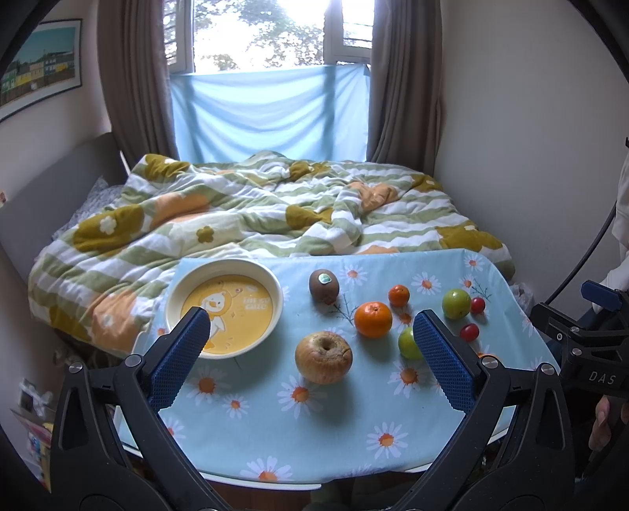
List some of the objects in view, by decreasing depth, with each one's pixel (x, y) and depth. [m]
1. light blue cloth: [319, 113], 1.405 m
2. brown curtain: [406, 55], 0.993 m
3. bed: [128, 222], 0.731 m
4. yellow bowl: [250, 269], 0.420 m
5. brown kiwi: [324, 286], 0.380 m
6. red cherry tomato: [478, 304], 0.348 m
7. green fruit: [456, 303], 0.332 m
8. red cherry tomato: [469, 332], 0.307 m
9. green fruit: [407, 347], 0.288 m
10. brown apple: [324, 357], 0.256 m
11. light blue cloth: [250, 417], 0.241 m

